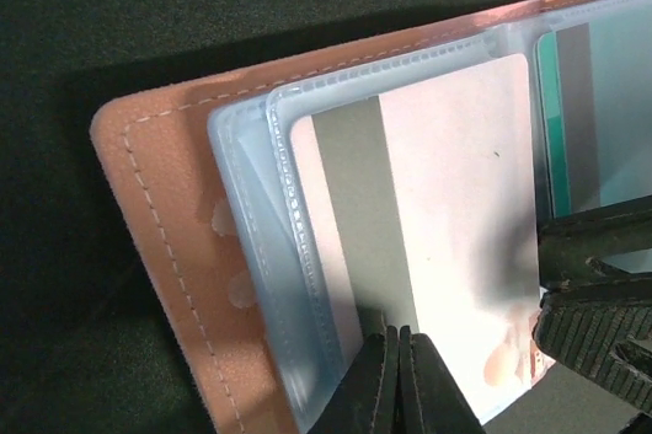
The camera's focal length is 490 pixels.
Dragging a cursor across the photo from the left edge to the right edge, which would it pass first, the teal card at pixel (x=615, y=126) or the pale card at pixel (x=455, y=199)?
the pale card

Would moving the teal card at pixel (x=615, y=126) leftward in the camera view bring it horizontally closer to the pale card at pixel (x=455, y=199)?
yes

